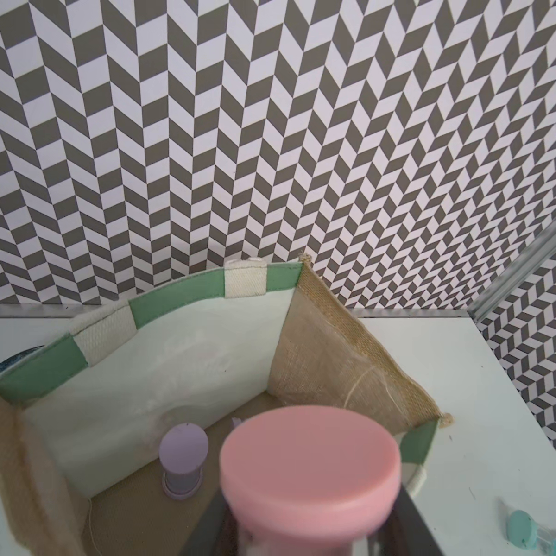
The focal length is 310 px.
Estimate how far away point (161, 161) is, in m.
0.357
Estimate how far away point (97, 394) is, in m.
0.239
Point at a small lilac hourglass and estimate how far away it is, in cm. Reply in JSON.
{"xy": [183, 462], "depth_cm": 28.9}
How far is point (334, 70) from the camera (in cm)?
32.7
